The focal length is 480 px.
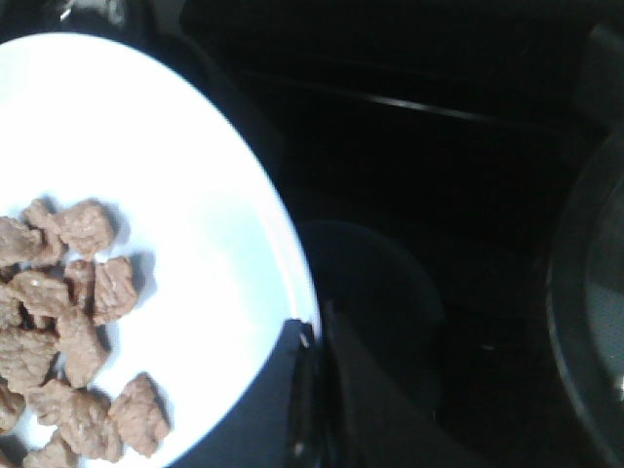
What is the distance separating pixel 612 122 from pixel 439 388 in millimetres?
124

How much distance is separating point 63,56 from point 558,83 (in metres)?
0.192

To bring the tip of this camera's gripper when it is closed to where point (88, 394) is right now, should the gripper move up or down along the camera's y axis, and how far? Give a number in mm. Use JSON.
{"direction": "down", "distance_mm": 21}

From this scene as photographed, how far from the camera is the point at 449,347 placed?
200 millimetres

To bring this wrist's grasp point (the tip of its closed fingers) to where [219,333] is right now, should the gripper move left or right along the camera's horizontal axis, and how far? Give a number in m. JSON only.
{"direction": "left", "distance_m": 0.028}

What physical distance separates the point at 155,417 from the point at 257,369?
0.038m

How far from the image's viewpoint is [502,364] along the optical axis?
192 mm

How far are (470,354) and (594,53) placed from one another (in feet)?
0.391

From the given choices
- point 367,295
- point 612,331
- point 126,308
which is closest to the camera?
point 126,308

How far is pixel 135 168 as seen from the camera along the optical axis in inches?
5.59

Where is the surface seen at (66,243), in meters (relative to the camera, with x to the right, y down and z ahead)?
(-0.076, 0.006, 0.152)

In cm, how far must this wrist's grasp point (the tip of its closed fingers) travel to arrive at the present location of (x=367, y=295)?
10.1

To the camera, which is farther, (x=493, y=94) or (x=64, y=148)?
(x=493, y=94)

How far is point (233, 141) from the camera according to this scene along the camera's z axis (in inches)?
4.70

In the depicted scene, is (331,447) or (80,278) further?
(80,278)

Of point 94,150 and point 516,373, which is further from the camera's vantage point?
point 516,373

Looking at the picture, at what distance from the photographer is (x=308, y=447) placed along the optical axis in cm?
6.6

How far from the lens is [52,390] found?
0.147 meters

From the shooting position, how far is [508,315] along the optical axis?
0.195 m

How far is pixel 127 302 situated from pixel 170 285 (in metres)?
0.015

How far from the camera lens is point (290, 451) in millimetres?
64

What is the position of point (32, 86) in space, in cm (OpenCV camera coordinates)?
(-8.1, -4.0, 14.2)

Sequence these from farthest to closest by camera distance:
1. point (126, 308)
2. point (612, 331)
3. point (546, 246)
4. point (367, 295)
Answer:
1. point (367, 295)
2. point (546, 246)
3. point (612, 331)
4. point (126, 308)

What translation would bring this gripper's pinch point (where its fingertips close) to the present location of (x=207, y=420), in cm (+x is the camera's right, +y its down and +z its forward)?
(-3.2, 2.5, 2.2)

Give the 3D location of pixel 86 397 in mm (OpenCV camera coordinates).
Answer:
(-68, 53, 147)

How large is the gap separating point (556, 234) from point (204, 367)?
14.0cm

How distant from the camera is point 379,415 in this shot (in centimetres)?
7.3
